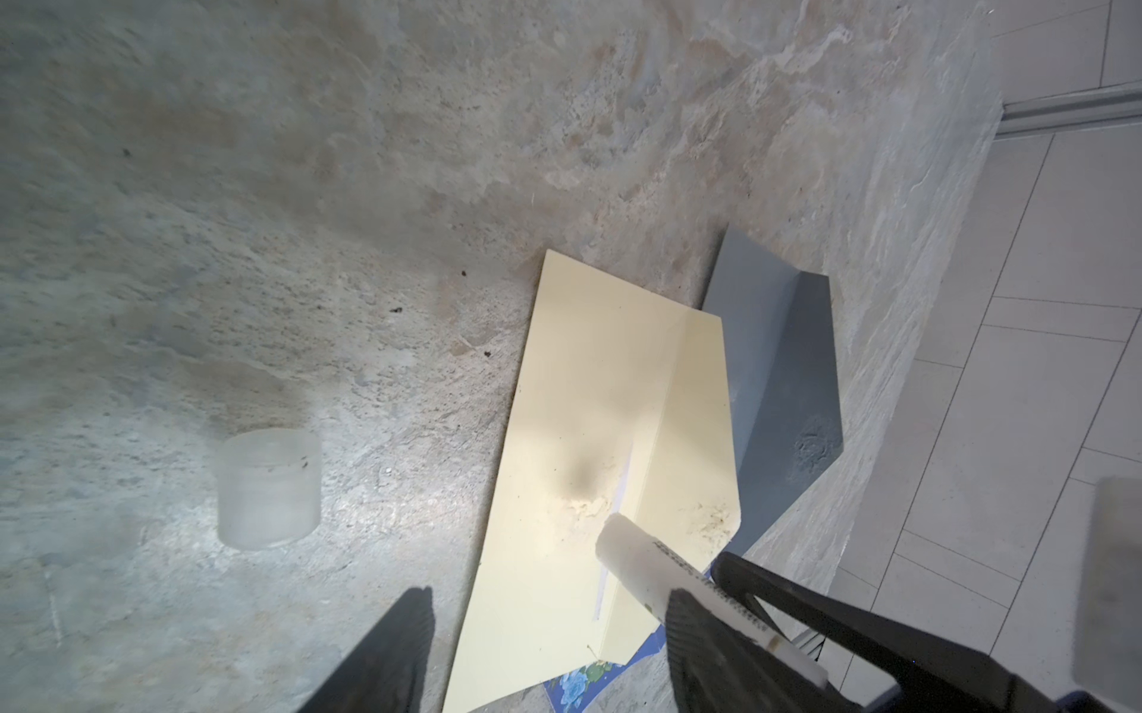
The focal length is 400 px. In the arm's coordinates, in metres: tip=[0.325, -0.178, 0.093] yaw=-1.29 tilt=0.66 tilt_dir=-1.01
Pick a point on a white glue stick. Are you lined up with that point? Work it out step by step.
White glue stick: pixel (640, 560)
Spot straight below the gripper: (420, 463)
Offset right in the picture ≈ 0.074 m
Offset up in the picture ≈ -0.046 m
Picture right, in the arm's axes = (cos(yaw), sin(yaw)) = (cos(-1.29), sin(-1.29)) = (0.277, -0.961)
Picture up, in the arm's axes = (-sin(yaw), cos(yaw)) = (0.961, 0.277)
Move = offset right × picture right + offset up × picture up = 0.074 × (0.277, -0.961) + (-0.046) × (0.961, 0.277) = (-0.024, -0.084) m
New position = tip + move = (0.325, -0.178) + (-0.024, -0.084) = (0.301, -0.262) m
Length of the move = √((-0.024)² + (-0.084)²) = 0.087 m
Lined up (within 0.02 m)? 0.087 ≥ 0.02, so no
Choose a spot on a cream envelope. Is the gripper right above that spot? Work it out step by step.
Cream envelope: pixel (620, 441)
Spot straight below the gripper: (420, 463)
Offset right in the picture ≈ 0.112 m
Offset up in the picture ≈ -0.022 m, ignoring height (the point only appears above the landing spot because of the viewpoint)
Picture right, in the arm's axes = (cos(yaw), sin(yaw)) = (cos(-1.29), sin(-1.29)) = (0.277, -0.961)
Picture up, in the arm's axes = (-sin(yaw), cos(yaw)) = (0.961, 0.277)
Move = offset right × picture right + offset up × picture up = 0.112 × (0.277, -0.961) + (-0.022) × (0.961, 0.277) = (0.010, -0.114) m
New position = tip + move = (0.325, -0.178) + (0.010, -0.114) = (0.335, -0.292) m
Length of the move = √(0.010² + (-0.114)²) = 0.114 m
Lined up (within 0.02 m)? 0.114 ≥ 0.02, so no
